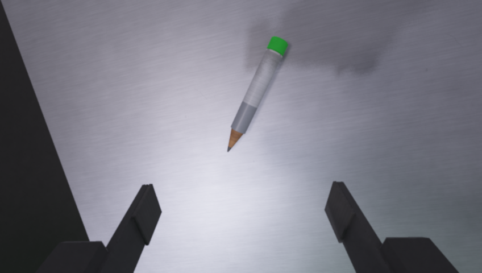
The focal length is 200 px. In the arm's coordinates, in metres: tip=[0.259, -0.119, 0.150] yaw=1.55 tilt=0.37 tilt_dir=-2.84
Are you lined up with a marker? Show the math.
Marker: at (257, 89)
Spot straight below the gripper: (255, 140)
Gap right in the image ≈ 0.002 m
Gap up in the image ≈ 0.055 m
Image right, in the arm's axes = (cos(yaw), sin(yaw)) = (cos(1.55), sin(1.55)) = (0.021, 1.000)
Image up, in the arm's axes = (-sin(yaw), cos(yaw)) = (-1.000, 0.021)
Move = gap right × image right + gap up × image up = 0.002 × (0.021, 1.000) + 0.055 × (-1.000, 0.021) = (-0.055, 0.003) m
New position = tip + move = (0.259, -0.119) + (-0.055, 0.003) = (0.204, -0.116) m
Length of the move = √((-0.055)² + 0.003²) = 0.055 m
Lined up (within 0.02 m)? 0.055 ≥ 0.02, so no
